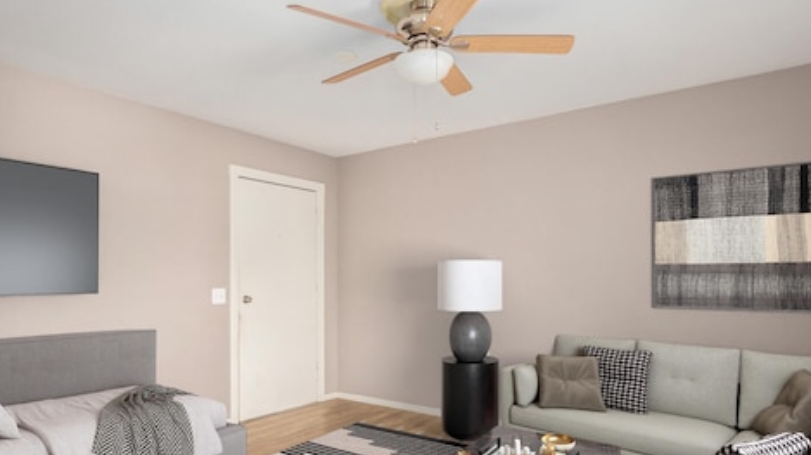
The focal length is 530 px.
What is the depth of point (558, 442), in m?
2.490
